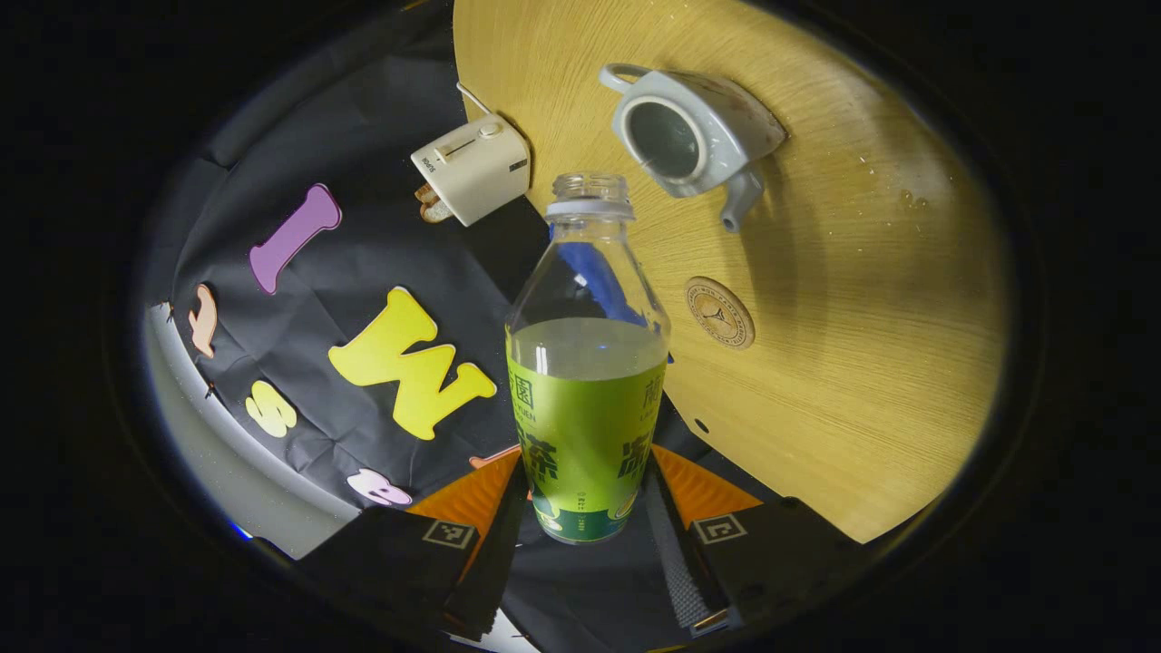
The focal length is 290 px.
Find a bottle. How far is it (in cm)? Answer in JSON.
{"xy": [586, 329], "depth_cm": 8.3}
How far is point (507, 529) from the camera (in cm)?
8.1
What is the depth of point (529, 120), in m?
0.279
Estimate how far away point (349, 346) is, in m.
0.499
